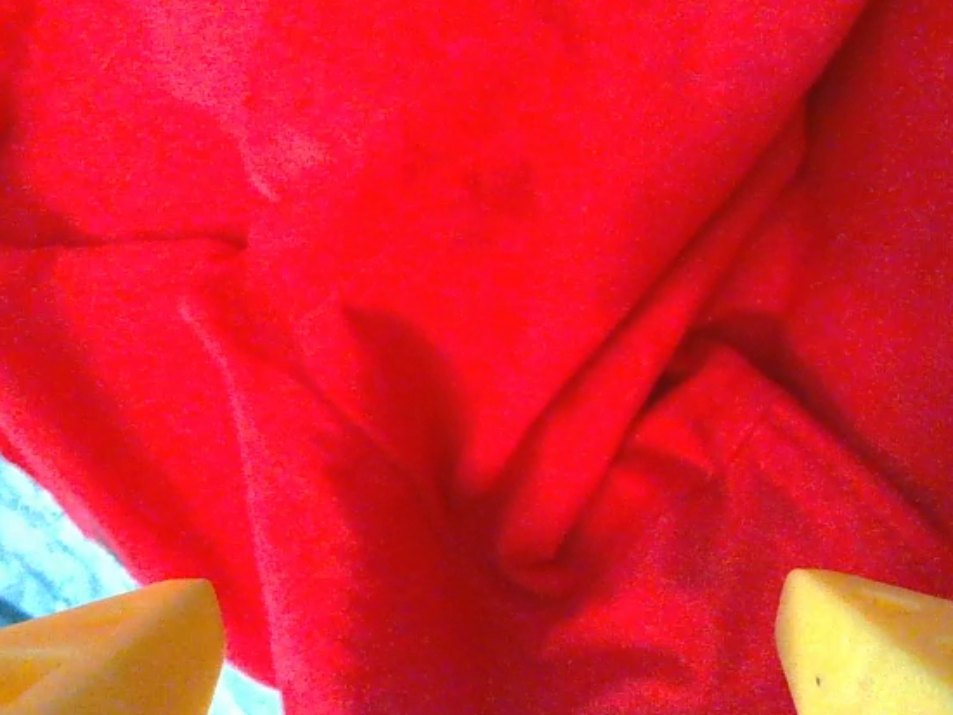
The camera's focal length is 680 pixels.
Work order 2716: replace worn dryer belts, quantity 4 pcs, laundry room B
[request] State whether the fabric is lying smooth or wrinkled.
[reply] Wrinkled, with loose folds
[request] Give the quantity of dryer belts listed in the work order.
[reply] 4 pcs
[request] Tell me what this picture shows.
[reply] A close-up of crumpled red fabric, with two yellow gripper fingers at the lower corners and a pale blue-white surface at the lower left.
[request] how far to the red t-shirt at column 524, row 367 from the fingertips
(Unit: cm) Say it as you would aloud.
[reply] Six centimetres
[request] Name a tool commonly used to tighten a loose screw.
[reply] A screwdriver
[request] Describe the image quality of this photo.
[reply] The photo is grainy and slightly soft, with strongly saturated colour.
